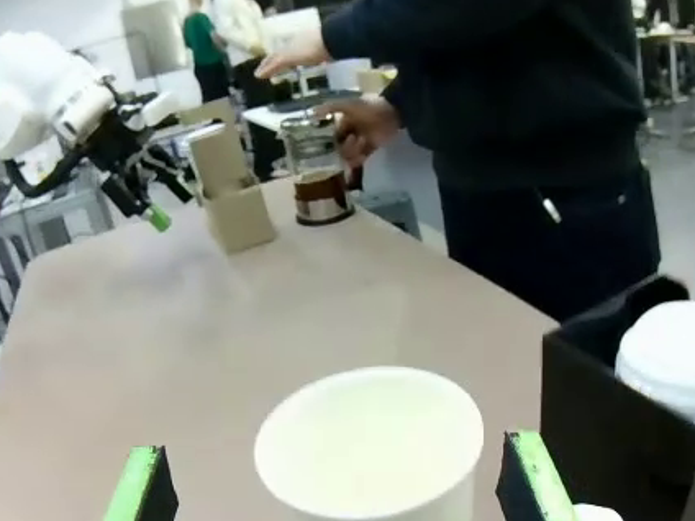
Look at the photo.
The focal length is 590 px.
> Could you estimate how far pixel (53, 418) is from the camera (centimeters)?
I'd estimate 54.9 centimeters.
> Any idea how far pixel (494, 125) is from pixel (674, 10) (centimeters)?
About 532.7 centimeters apart.
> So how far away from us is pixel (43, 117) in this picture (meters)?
Looks like 0.712 meters.
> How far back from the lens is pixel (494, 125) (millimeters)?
Depth: 664 millimeters.
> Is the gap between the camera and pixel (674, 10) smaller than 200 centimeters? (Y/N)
N
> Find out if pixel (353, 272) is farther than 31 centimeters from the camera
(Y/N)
Y
